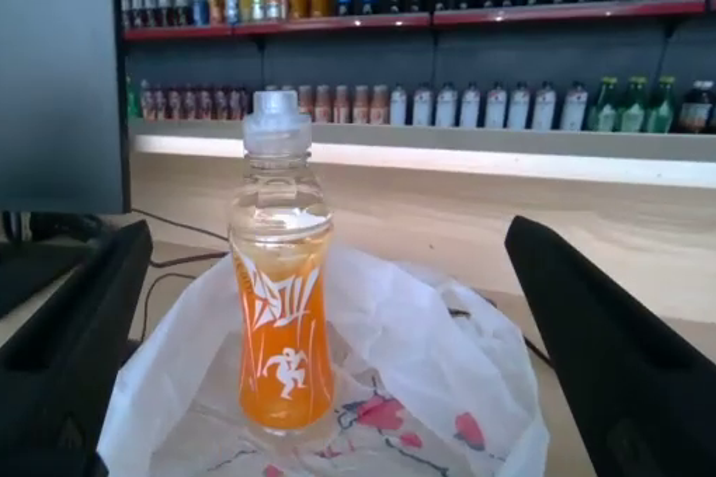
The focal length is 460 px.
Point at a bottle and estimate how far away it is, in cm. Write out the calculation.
Pixel: (281, 333)
Edge pixels: (277, 94), (283, 433)
Size in pixels = sqrt((283 - 277)^2 + (433 - 94)^2) = 339 px
True size ≈ 22.4 cm
Distance from the camera = focal length * true size / size in pixels = 460 * 22.4 / 339 = 30.4 cm
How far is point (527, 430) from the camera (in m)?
0.272
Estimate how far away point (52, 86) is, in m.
0.481
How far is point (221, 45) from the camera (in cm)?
199.5
